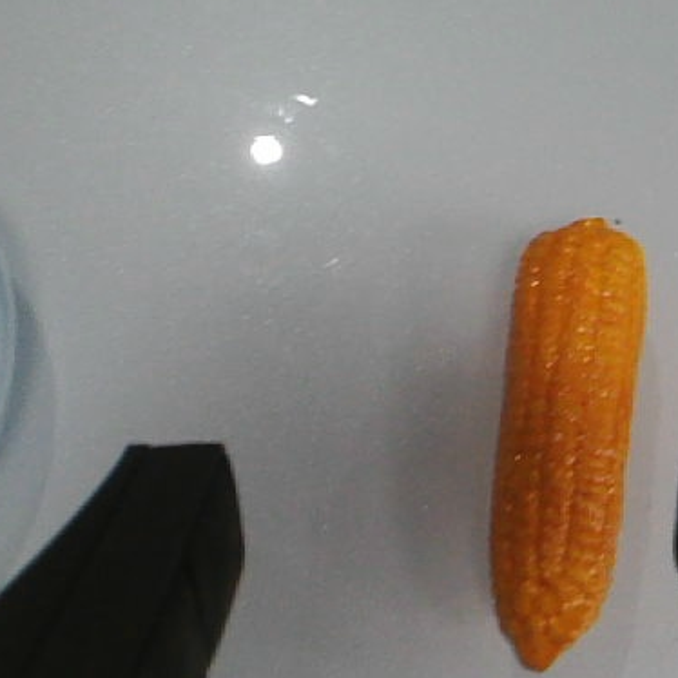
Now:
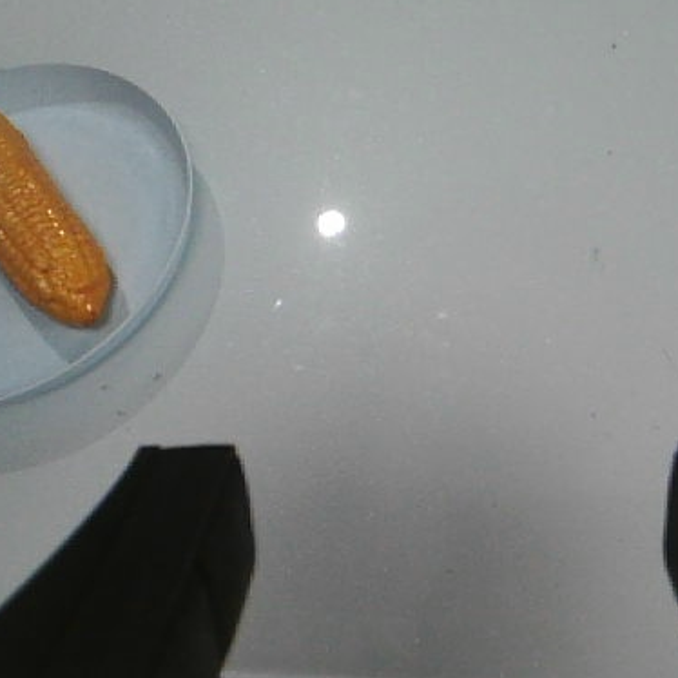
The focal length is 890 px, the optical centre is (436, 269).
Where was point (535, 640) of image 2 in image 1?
out of view
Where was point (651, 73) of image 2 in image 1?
[658, 271]
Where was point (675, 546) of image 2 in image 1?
on the gripper
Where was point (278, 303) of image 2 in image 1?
hidden
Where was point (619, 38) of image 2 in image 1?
[622, 212]
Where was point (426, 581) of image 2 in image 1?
out of view
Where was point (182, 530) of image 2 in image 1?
on the gripper
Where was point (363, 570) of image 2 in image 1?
out of view
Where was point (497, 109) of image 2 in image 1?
[453, 292]
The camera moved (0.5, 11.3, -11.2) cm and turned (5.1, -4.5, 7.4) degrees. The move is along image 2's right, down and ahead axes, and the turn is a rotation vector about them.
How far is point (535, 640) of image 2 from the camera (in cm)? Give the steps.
Match in image 1: out of view, so can't triangulate
Depth by eye: about 32.6 cm
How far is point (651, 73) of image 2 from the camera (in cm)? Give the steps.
Match in image 1: (658, 271)
Lens distortion: small
With the camera's turn undone = (658, 271) rotated by (-5.1, 4.5, -7.4) degrees = (738, 317)
Shift in y = 317 - 73 = 244 px
Pixels from centre = 317 - 269 = 48 px
Depth = (focal length * move down - pixels from centre * move ahead) / shift = (890 * 11.3 - 48 * (-11.2)) / 244 = (10057 - (-537.6)) / 244 = 10594.6 / 244 = 43.4 cm
